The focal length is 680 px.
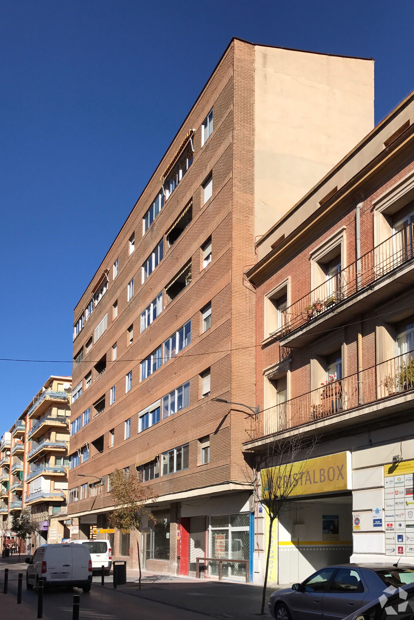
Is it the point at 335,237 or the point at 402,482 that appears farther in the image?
the point at 335,237

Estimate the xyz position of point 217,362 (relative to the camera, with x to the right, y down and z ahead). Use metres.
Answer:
(0.40, 1.99, 25.48)

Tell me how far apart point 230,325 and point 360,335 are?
7.58 metres

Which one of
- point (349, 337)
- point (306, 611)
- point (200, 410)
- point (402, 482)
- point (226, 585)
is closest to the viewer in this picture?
point (306, 611)

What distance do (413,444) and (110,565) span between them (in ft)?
72.6

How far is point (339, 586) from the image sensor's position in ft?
36.9

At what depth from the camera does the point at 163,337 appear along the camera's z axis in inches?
1298

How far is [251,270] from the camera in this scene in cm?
2470

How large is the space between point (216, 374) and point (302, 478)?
6.87 meters

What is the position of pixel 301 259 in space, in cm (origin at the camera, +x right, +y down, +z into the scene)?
(306, -165, 2189)

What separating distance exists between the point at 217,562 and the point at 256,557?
3.70m

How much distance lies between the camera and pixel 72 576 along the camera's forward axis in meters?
22.2

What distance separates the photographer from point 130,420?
38188 millimetres

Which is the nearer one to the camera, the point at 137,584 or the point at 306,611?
the point at 306,611

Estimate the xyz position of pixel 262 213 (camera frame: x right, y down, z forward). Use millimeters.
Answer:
(2159, -3726, 26125)

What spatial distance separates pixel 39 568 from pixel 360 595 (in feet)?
48.5

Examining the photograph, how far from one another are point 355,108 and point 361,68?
2.08m

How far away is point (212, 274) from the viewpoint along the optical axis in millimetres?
27047

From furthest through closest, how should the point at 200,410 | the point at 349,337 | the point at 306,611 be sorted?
the point at 200,410 → the point at 349,337 → the point at 306,611

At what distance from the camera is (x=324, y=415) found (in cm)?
1894

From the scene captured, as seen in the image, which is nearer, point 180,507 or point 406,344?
point 406,344

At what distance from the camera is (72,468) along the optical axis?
5553 centimetres

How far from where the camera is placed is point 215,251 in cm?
2692
